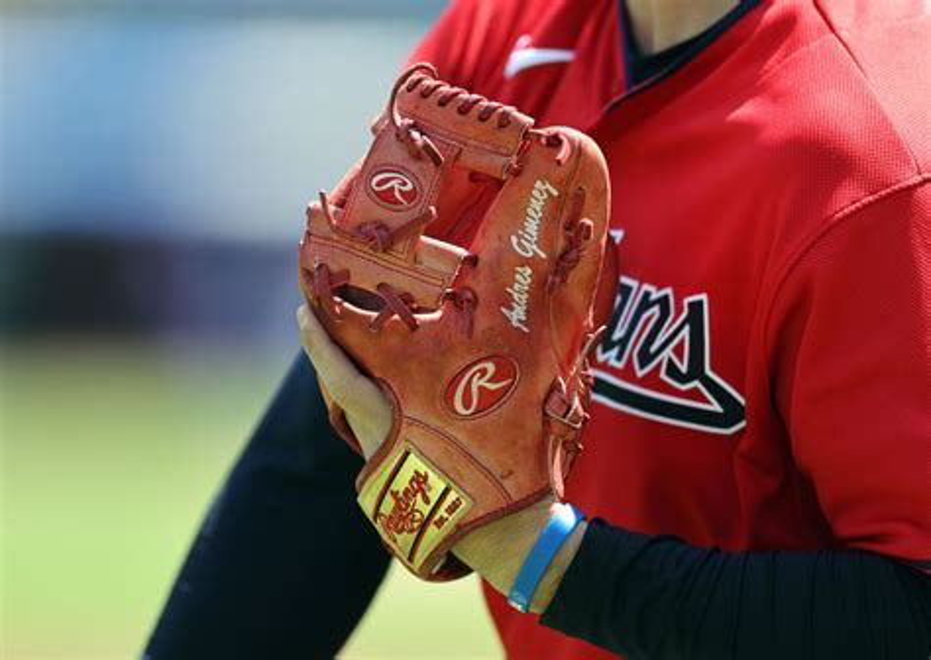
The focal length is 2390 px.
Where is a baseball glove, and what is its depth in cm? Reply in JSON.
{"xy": [462, 309], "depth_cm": 135.3}
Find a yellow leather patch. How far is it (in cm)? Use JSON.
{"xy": [413, 503], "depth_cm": 134.9}
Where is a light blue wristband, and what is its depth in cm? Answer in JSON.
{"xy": [543, 554], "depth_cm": 133.2}
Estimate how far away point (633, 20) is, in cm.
155.9
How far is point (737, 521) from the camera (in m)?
1.405
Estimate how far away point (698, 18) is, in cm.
150.4
